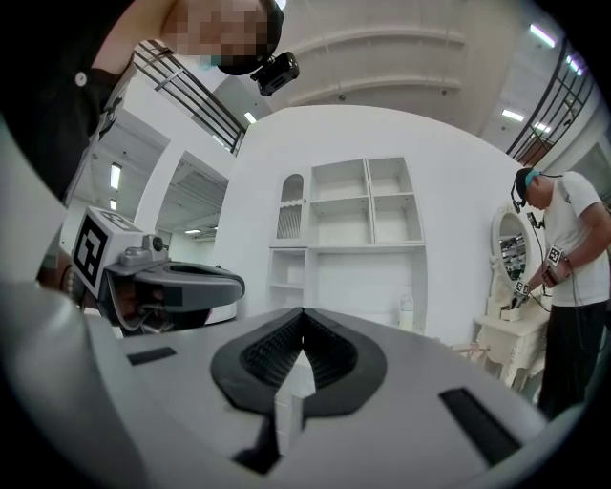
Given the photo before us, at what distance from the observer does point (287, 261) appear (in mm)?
1177

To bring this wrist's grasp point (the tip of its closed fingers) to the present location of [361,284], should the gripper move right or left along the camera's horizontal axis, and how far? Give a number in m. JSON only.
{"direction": "right", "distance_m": 0.408}

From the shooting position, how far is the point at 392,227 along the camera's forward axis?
96.4 centimetres

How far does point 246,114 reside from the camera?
316.8 centimetres

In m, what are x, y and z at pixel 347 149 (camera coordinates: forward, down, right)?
(1.256, -0.909, 0.410)

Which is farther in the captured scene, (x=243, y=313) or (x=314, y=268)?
(x=243, y=313)

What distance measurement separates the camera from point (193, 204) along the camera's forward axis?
283.4 cm

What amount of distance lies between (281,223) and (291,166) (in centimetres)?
81.6

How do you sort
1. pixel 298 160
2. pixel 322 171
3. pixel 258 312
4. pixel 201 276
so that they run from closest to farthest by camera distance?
pixel 201 276 < pixel 322 171 < pixel 258 312 < pixel 298 160

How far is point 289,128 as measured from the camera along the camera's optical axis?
5.515 feet

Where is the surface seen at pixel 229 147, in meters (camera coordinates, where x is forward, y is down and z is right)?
(2.035, -1.599, -1.295)

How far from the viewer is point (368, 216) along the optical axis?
2.884 ft

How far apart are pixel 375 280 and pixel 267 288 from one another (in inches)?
29.83

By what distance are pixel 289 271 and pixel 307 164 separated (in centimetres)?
107.4

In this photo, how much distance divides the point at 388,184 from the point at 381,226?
0.369 metres

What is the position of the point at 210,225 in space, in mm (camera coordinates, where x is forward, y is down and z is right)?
(4076, -489, -3017)

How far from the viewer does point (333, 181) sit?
119.3 centimetres

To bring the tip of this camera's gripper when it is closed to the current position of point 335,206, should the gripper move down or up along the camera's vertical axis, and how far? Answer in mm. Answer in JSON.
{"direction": "up", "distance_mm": 303}

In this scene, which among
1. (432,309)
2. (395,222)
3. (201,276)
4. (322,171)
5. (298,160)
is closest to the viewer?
(201,276)

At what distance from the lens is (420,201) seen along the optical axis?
0.921m

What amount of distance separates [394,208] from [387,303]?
0.678m

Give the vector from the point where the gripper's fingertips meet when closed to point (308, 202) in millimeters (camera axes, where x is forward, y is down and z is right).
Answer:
(859, -316, 29)

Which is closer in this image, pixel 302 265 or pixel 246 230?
pixel 302 265

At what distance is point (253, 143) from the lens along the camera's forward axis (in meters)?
1.925

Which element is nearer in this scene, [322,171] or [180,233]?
[322,171]

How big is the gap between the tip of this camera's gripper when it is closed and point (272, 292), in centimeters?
93.7

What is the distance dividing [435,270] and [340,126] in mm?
1698
